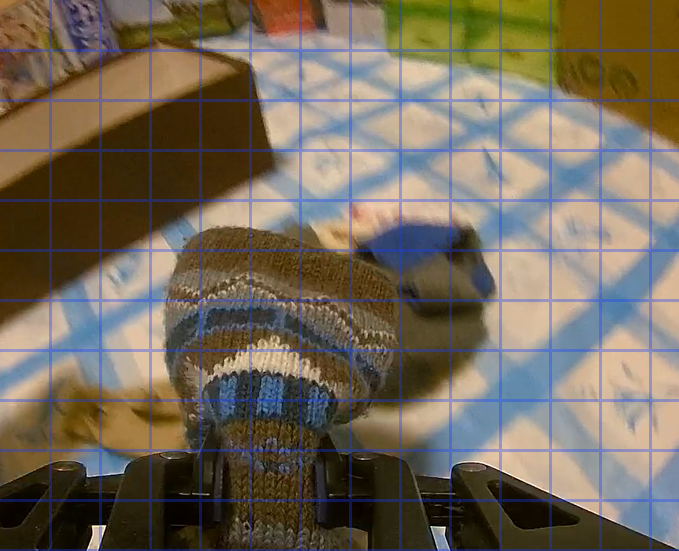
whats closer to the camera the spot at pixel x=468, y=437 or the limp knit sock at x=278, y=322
limp knit sock at x=278, y=322

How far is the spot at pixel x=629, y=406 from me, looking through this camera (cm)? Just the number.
26.8

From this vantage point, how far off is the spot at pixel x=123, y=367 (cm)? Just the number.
33.5

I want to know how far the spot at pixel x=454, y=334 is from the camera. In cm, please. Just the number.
29.2

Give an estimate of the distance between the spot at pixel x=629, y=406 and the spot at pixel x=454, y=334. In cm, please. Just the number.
12.8

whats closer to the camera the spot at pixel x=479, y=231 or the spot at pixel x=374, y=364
spot at pixel x=374, y=364

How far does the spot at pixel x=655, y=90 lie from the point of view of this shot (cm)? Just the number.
46.3

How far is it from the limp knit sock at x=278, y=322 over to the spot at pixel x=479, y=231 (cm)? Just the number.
32.3

